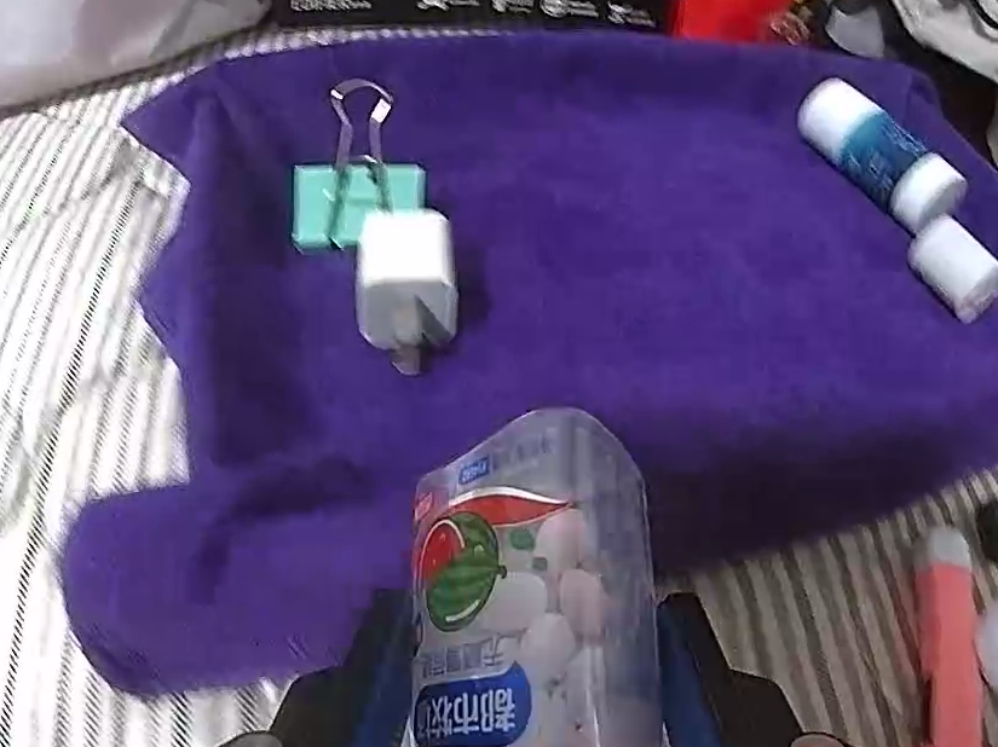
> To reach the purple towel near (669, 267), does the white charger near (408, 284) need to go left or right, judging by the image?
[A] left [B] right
B
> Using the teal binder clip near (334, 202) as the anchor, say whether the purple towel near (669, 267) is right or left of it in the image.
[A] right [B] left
A
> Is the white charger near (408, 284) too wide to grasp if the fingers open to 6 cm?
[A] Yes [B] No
B
